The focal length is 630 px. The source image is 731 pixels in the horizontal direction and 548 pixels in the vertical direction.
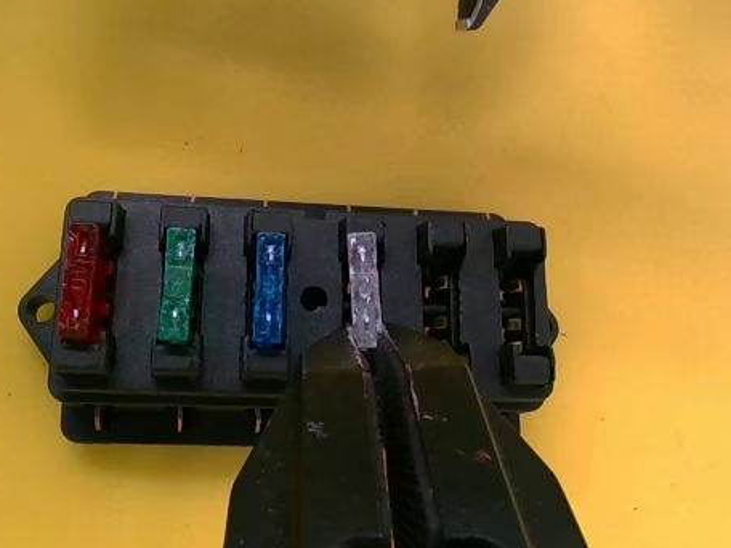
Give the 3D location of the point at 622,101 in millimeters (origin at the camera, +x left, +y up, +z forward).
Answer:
(-61, 41, 155)

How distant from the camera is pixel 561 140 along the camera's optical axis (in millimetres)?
149

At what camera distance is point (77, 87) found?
0.130 m

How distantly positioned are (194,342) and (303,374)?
0.091 feet

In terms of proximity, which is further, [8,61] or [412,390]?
[8,61]

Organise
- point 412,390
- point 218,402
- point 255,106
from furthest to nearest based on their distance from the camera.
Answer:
point 255,106 → point 218,402 → point 412,390

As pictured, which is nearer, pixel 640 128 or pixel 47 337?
pixel 47 337

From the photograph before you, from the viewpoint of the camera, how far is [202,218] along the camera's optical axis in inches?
4.28

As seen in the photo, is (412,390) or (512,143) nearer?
(412,390)

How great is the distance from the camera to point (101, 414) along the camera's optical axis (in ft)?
0.349

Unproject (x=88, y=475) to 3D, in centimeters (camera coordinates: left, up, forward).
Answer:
(5.2, -3.8, 11.3)

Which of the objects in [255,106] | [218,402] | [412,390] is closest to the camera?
[412,390]

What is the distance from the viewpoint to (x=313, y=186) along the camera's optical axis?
13.6cm

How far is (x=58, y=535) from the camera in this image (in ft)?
0.355

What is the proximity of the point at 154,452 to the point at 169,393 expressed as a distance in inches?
0.87

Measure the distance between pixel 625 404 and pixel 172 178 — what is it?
107 mm

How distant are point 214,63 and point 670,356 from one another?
0.119 m

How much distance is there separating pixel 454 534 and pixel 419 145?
10.0 centimetres

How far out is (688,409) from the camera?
0.138 metres

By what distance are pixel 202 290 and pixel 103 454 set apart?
3.9 centimetres

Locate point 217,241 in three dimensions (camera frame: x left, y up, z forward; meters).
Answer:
(0.027, 0.006, 0.111)

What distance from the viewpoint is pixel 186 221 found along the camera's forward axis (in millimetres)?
108

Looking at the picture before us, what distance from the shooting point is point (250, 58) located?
140mm
